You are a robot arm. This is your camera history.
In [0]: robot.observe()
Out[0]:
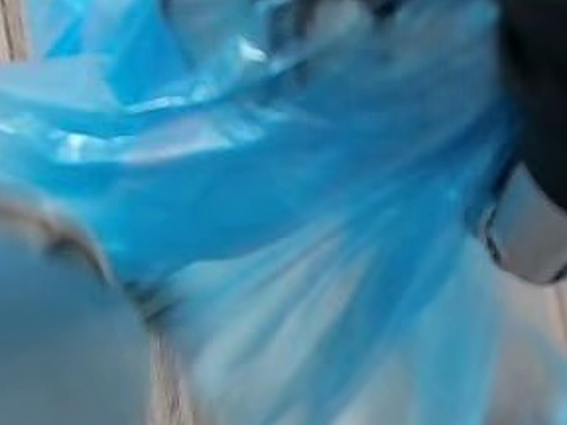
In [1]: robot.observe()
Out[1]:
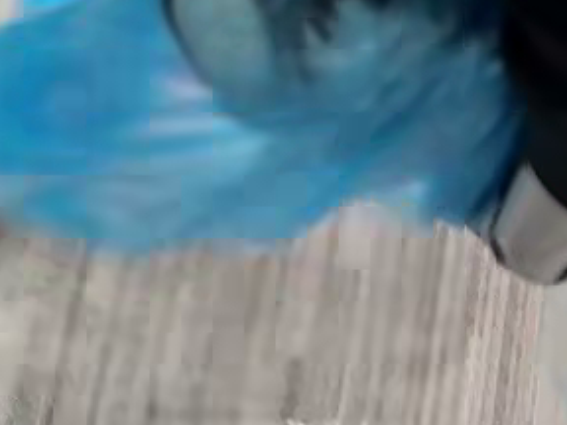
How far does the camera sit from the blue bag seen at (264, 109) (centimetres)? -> 9.0
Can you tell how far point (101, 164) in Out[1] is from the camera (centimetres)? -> 10.6
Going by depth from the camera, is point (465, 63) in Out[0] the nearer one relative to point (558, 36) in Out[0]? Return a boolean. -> false
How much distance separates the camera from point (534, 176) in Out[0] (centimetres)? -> 7.1
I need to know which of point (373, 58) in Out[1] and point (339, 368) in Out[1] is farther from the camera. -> point (339, 368) in Out[1]
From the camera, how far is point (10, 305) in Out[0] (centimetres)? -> 13.5
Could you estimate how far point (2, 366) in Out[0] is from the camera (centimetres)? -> 13.2
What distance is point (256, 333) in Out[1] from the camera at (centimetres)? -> 63.3
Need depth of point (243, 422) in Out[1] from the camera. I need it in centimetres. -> 62.5
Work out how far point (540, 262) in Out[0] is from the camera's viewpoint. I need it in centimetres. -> 8.7
